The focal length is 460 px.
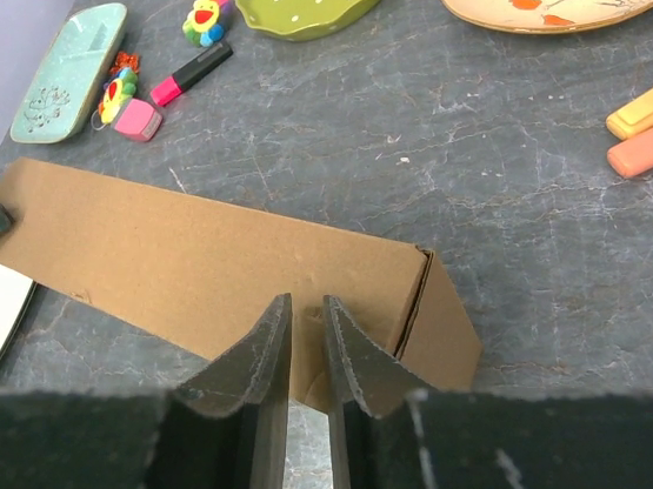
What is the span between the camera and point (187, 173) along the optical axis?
1.538 feet

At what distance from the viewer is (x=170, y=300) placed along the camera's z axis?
0.178 m

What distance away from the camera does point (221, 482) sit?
5.3 cm

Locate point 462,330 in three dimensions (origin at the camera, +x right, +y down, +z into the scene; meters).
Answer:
(0.065, 0.041, 0.221)

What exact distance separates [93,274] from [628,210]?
31.7 centimetres

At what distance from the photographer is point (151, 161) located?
1.635 feet

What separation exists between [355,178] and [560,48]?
187mm

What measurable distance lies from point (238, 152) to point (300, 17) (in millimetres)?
160

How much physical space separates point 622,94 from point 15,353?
598 millimetres

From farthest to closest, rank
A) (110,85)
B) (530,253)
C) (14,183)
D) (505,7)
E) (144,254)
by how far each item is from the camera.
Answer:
(110,85)
(505,7)
(530,253)
(14,183)
(144,254)

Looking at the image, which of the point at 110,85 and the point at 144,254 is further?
the point at 110,85

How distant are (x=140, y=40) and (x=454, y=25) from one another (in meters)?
0.413

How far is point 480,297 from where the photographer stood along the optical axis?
0.315m

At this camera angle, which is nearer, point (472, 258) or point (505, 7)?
point (472, 258)

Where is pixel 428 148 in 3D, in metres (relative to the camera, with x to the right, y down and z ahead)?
(0.082, -0.077, 0.372)

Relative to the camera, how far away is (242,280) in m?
0.169

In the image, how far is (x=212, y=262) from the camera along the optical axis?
0.584 feet

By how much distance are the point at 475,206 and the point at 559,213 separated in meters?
0.055

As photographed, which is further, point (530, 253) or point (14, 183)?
point (530, 253)

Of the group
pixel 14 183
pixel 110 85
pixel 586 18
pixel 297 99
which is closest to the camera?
pixel 14 183

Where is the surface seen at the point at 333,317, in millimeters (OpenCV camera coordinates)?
(2, 19, 121)

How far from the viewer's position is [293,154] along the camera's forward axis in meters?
0.424

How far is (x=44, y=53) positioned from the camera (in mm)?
747
